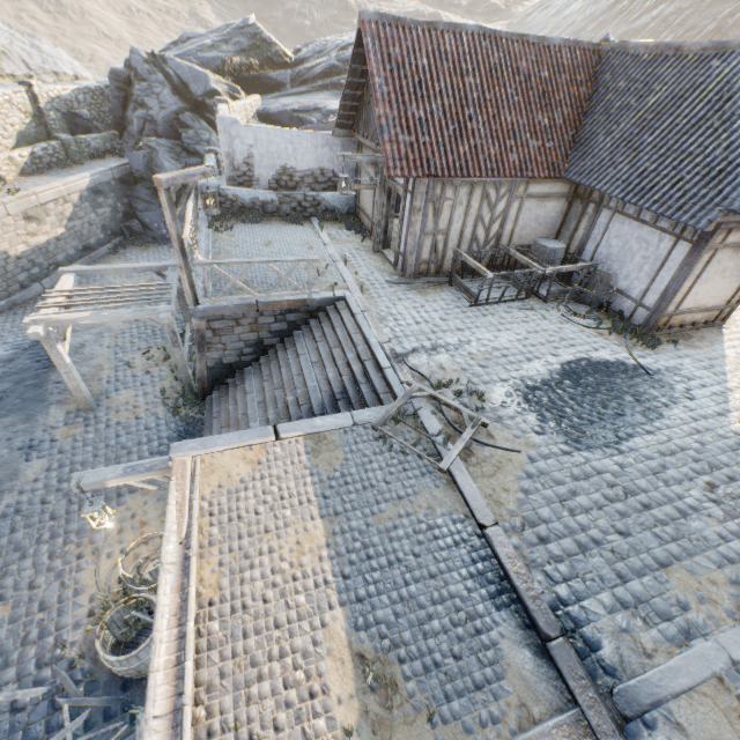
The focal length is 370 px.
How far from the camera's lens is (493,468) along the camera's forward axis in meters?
6.24

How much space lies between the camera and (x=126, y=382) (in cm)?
1178

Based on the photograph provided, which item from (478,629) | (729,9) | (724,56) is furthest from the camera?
(729,9)

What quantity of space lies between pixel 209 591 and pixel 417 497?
10.0 feet

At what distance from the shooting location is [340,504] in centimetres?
557

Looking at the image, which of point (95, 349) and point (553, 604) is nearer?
point (553, 604)

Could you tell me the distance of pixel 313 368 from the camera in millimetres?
9312

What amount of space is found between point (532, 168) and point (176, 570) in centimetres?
1216

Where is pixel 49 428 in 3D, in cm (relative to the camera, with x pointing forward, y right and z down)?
(1020, -884, 161)

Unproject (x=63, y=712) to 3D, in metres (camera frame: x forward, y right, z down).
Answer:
(5.96, -4.95, 5.52)

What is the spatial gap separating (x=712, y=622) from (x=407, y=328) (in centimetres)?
716

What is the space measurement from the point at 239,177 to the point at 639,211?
43.7ft

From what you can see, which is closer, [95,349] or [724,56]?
[724,56]

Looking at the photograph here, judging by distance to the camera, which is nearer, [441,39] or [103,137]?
[441,39]

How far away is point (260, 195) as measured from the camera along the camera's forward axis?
1438cm

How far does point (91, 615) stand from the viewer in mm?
6918

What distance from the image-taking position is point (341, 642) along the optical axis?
14.0 feet

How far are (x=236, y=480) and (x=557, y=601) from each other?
15.6 ft

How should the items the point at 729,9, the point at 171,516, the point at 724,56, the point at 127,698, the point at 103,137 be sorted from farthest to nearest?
the point at 729,9
the point at 103,137
the point at 724,56
the point at 127,698
the point at 171,516

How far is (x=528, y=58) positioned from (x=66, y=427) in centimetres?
1687

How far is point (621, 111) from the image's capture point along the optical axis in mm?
10164

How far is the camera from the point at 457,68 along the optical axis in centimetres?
998

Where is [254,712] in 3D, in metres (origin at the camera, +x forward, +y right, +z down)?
(3.75, -1.17, 3.48)
